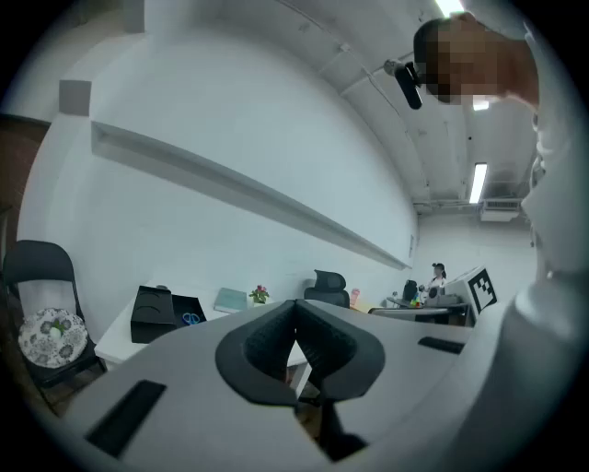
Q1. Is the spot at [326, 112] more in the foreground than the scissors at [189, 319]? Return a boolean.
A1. False

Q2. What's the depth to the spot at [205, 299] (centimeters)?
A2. Around 64.2 cm

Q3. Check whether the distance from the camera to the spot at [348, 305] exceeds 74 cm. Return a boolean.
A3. True

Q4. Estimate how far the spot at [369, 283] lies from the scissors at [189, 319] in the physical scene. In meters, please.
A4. Around 2.171 m

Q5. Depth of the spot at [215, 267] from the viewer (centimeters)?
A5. Around 78.4 cm

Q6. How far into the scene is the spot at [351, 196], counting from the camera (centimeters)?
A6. Around 125.9 cm

